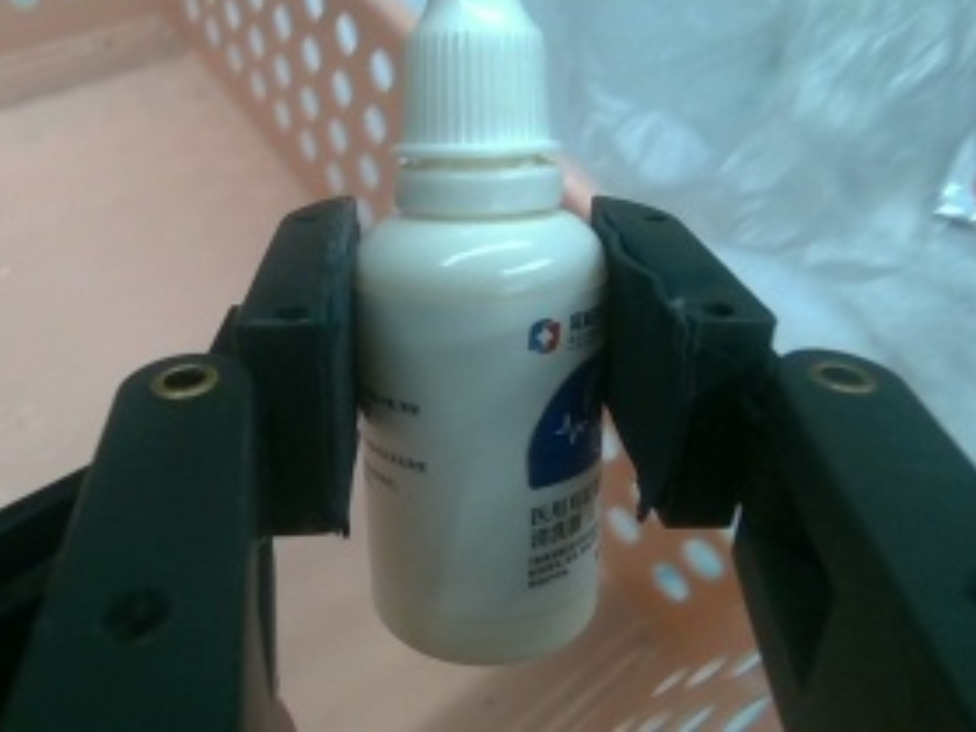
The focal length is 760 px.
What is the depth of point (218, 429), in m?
0.069
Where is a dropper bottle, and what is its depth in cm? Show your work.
Position in the image: (474, 327)
Opposite edges: (362, 297), (603, 297)
Span in pixels = 603 − 362 = 241 px
Actual span ≈ 3.0 cm
Distance from the camera = focal length × actual span / span in pixels = 760 × 3.0 / 241 = 9.5 cm
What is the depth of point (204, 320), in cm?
20.9
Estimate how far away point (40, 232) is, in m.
0.219
